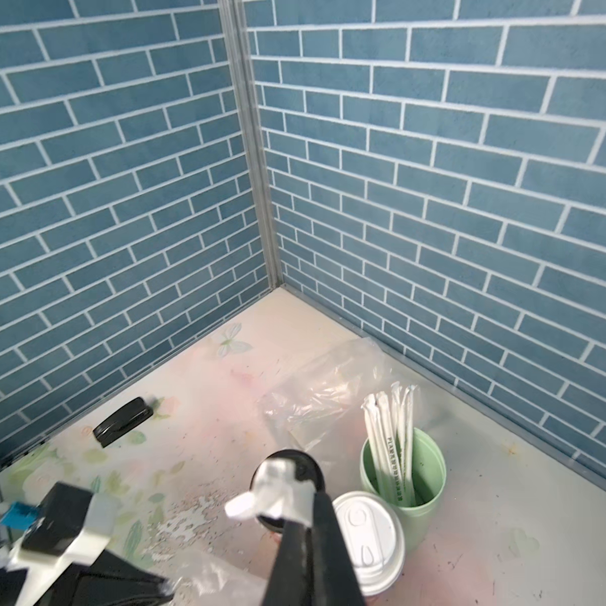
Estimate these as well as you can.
The mint-green cup lies roughly 14.7 inches from the fingertips.
